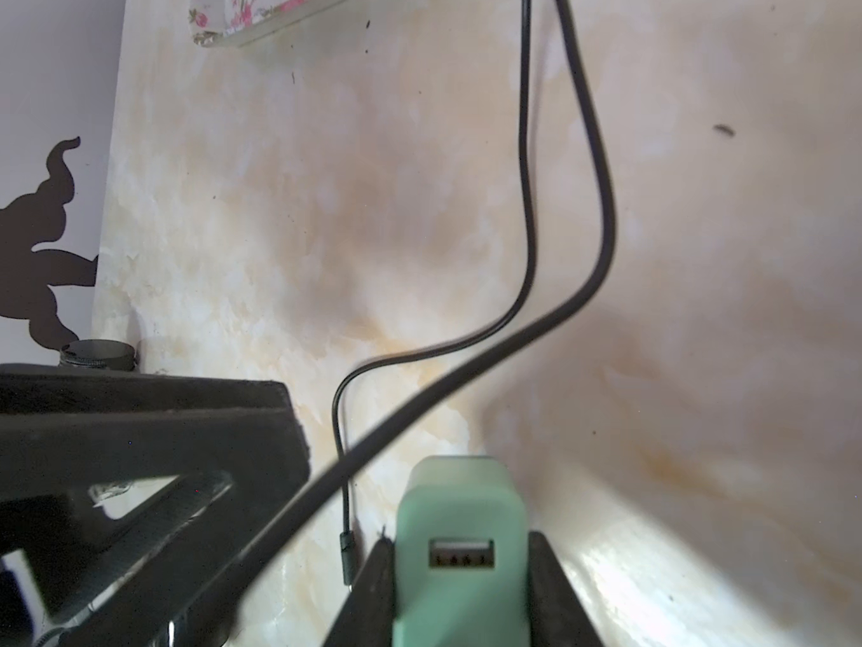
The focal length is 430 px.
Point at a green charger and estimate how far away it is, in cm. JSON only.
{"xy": [463, 521], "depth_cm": 8.2}
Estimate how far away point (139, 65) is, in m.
0.314
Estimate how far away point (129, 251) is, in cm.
32.9
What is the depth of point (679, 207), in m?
0.102
